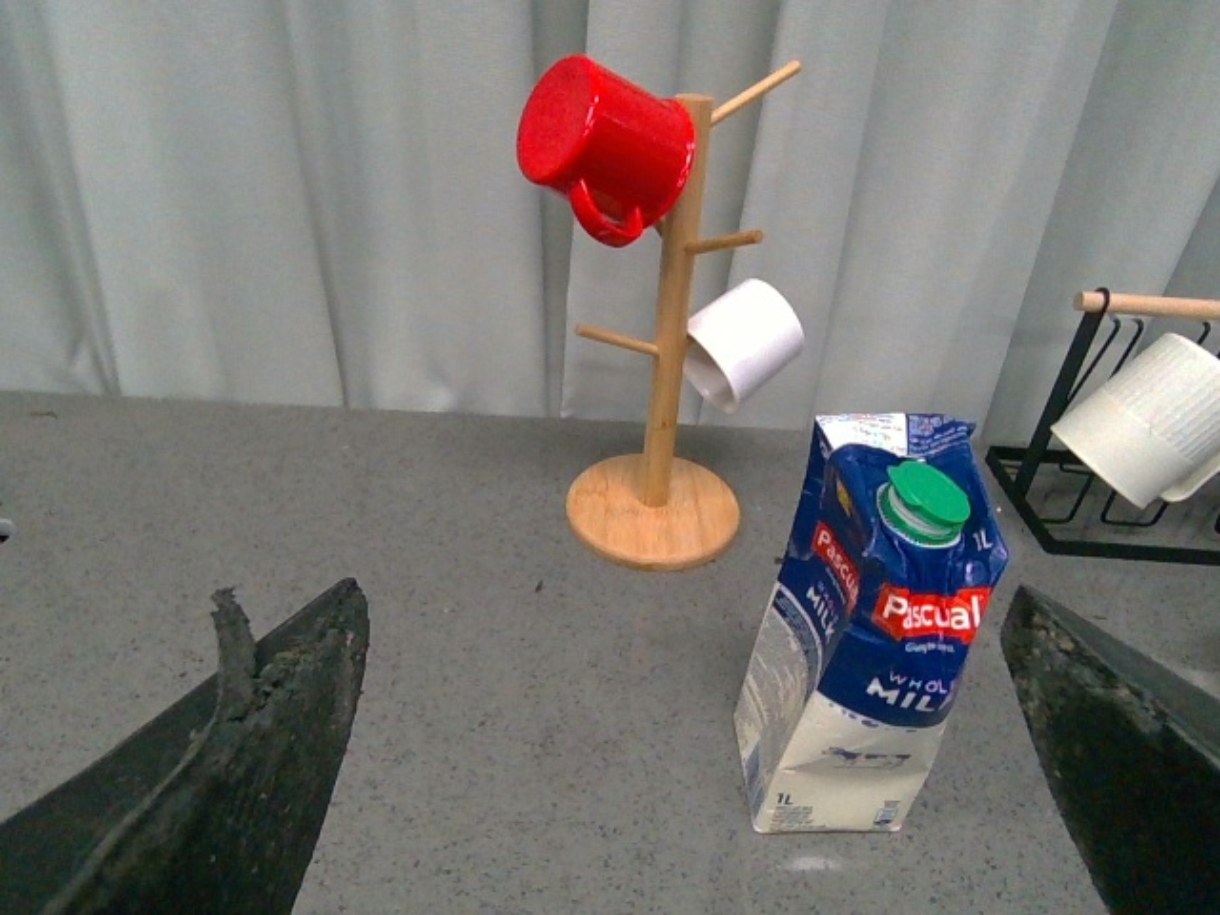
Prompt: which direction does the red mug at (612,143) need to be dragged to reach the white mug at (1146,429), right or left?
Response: right

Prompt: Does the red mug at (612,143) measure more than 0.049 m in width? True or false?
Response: true

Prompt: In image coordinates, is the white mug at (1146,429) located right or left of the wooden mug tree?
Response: right

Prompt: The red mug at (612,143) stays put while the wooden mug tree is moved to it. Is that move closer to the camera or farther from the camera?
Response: closer

